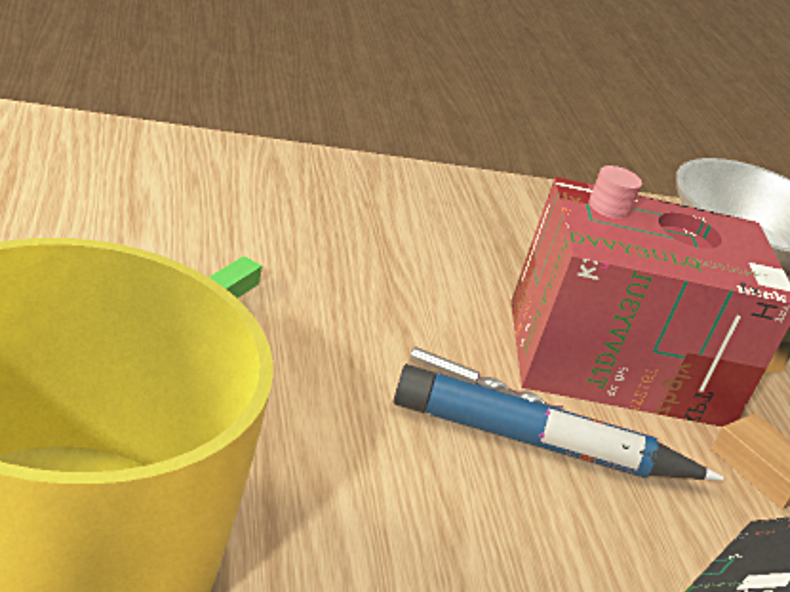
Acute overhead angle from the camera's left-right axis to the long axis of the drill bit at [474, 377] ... 19 deg
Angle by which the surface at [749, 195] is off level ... 48 deg
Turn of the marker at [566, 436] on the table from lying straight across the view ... 10 deg
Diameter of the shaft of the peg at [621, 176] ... 2 cm
